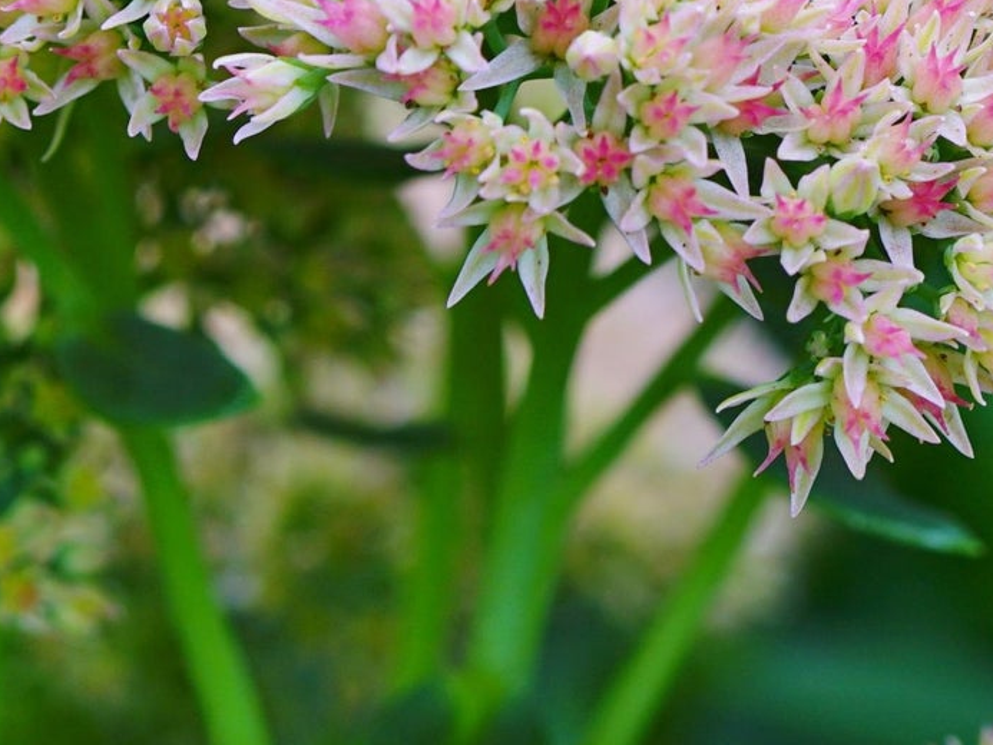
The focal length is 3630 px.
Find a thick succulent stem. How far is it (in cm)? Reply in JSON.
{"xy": [526, 519], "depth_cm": 26.5}
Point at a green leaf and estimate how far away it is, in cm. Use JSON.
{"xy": [154, 373], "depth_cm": 25.6}
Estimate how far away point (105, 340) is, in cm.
26.0
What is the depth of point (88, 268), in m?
0.263
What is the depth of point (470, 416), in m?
0.275
